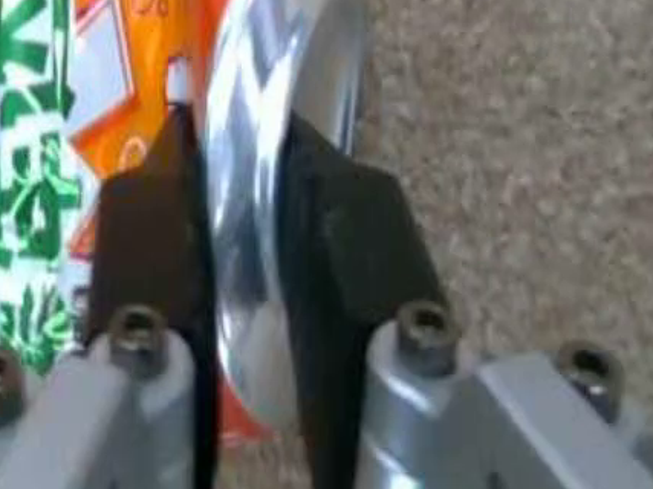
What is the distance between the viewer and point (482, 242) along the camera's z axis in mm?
149

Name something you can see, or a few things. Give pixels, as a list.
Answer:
- crushed orange can [48,75]

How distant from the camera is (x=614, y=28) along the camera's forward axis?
0.473 ft

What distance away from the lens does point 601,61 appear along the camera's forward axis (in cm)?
14.5

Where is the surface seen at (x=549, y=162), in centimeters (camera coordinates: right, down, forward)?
(4.0, -1.2, 14.7)

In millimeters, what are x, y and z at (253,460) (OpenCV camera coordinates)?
(-16, 34, 160)

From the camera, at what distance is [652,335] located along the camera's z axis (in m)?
0.143

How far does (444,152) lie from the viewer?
0.151m

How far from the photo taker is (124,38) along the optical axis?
0.127 m

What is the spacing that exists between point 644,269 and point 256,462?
78 millimetres

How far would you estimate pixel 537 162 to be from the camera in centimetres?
14.7

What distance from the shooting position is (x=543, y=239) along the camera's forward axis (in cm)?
14.7

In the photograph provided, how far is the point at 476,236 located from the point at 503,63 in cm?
2.5
